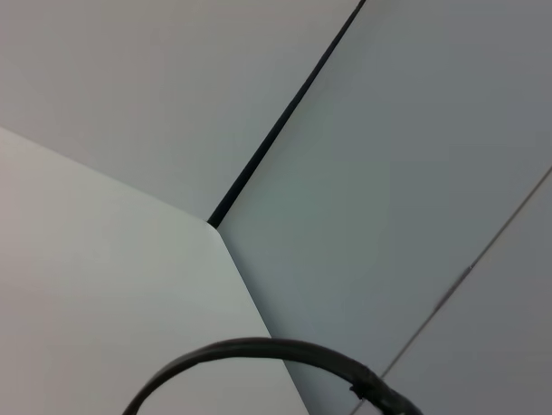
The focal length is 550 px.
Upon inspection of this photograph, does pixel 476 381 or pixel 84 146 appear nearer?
pixel 476 381

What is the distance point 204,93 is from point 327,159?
19.8cm

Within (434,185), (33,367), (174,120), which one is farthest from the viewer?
(174,120)

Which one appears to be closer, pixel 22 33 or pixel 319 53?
pixel 22 33

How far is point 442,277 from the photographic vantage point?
425mm

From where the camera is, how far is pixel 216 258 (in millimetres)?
668

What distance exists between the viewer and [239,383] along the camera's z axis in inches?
17.86

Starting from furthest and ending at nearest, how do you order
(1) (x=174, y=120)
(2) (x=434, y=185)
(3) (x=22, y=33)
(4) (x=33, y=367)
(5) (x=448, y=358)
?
(1) (x=174, y=120) > (3) (x=22, y=33) > (2) (x=434, y=185) > (5) (x=448, y=358) > (4) (x=33, y=367)

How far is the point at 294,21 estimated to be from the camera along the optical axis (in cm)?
71.4

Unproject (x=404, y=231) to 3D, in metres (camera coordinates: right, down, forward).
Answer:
(0.112, 0.021, 0.477)

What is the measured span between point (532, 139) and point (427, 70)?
0.540ft

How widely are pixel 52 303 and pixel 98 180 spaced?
0.281 metres

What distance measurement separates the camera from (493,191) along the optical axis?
1.368 ft

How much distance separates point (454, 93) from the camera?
495 millimetres

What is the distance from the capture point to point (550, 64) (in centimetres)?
42.0

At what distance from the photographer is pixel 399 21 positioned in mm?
620

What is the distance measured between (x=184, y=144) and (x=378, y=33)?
0.945ft

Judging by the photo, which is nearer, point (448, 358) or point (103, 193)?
point (448, 358)

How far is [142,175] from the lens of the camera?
739 mm

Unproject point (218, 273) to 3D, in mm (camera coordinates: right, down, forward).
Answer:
(-66, 76, 632)

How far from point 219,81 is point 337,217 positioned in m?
0.270

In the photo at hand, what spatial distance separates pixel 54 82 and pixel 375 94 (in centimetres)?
36.8

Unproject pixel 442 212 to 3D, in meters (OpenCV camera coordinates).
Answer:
(0.137, 0.004, 0.449)
